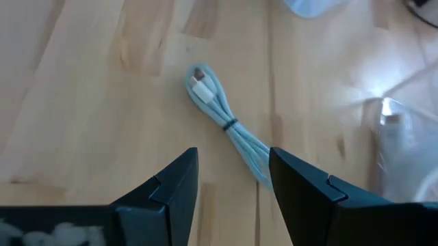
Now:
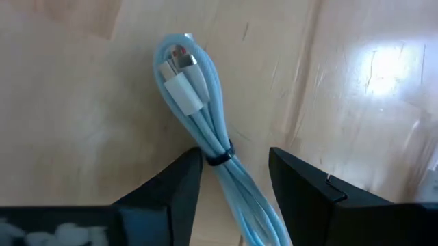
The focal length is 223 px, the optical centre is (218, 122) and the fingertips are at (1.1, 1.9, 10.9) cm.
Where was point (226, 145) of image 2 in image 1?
[231, 117]
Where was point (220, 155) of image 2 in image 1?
[229, 122]
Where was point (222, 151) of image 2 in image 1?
[229, 119]
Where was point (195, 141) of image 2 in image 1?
[212, 119]
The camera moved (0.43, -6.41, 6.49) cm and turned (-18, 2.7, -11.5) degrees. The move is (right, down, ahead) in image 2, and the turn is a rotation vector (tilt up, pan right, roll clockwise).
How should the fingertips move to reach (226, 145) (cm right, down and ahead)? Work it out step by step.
In image 1: (231, 117)
Lens distortion: small
Corrected for the turn = (231, 117) rotated by (18, -2.7, 11.5) degrees = (229, 46)
Shift in y = 46 - 145 = -99 px
Pixels from centre = 46 - 122 = -76 px
Depth = (focal length * move down - pixels from centre * move ahead) / shift = (223 * (-6.41) - (-76) * 6.49) / (-99) = (-1429.43 - (-493.24)) / (-99) = -936.19 / (-99) = 9.5 cm
Right of the camera = (x - centre x) * depth / focal length = (226 - 218) * 9.5 / 223 = 0.3 cm
Down from the camera = (y - centre y) * depth / focal length = (145 - 122) * 9.5 / 223 = 1.0 cm
Offset = (right, down, depth) - fingertips = (0.3, 1.0, 9.5) - (1.1, 1.9, 10.9) = (-0.8, -0.9, -1.4) cm
Is that point where the fingertips would close? maybe
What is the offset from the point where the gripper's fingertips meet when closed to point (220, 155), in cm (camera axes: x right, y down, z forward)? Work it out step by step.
In image 1: (229, 122)
Lens distortion: small
Corrected for the turn = (229, 122) rotated by (18, -2.7, 11.5) degrees = (226, 51)
Shift in y = 51 - 155 = -104 px
Pixels from centre = 51 - 122 = -71 px
Depth = (focal length * move down - pixels from centre * move ahead) / shift = (223 * (-6.41) - (-71) * 6.49) / (-104) = (-1429.43 - (-460.79)) / (-104) = -968.64 / (-104) = 9.3 cm
Right of the camera = (x - centre x) * depth / focal length = (220 - 218) * 9.3 / 223 = 0.1 cm
Down from the camera = (y - centre y) * depth / focal length = (155 - 122) * 9.3 / 223 = 1.4 cm
Offset = (right, down, depth) - fingertips = (0.1, 1.4, 9.3) - (1.1, 1.9, 10.9) = (-1.0, -0.5, -1.6) cm
Is that point where the fingertips would close? yes
